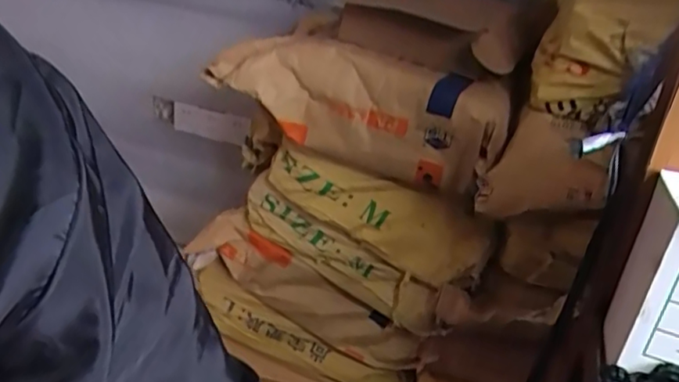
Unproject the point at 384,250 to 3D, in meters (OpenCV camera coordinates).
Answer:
(0.085, 0.111, 1.099)

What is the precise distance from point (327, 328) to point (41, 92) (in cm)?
114.3

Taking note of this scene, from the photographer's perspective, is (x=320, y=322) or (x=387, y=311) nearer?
(x=387, y=311)

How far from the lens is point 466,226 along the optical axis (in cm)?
104.3

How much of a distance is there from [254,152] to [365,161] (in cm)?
40.2

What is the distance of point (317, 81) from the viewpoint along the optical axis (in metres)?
1.029

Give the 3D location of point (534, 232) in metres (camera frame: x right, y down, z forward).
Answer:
(0.330, 0.071, 0.987)

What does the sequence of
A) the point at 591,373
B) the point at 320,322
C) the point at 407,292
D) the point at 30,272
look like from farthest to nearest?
1. the point at 320,322
2. the point at 407,292
3. the point at 591,373
4. the point at 30,272

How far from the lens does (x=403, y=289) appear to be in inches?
43.41

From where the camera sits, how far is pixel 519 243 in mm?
1007

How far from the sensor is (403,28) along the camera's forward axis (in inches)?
39.56

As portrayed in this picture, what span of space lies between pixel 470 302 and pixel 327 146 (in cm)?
37.8

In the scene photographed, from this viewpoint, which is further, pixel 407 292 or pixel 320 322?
pixel 320 322

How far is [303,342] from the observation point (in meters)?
1.337

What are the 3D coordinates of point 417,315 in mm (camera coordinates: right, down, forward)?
(148, 238, 1111)

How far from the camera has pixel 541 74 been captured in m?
1.007

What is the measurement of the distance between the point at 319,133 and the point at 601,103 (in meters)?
0.481

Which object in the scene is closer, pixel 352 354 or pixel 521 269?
pixel 521 269

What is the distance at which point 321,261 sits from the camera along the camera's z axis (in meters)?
1.213

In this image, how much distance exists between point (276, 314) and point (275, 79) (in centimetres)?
56.0

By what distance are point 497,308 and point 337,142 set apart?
41.6cm

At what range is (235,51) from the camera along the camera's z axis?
109.4 centimetres

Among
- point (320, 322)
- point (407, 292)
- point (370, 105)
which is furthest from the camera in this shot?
point (320, 322)
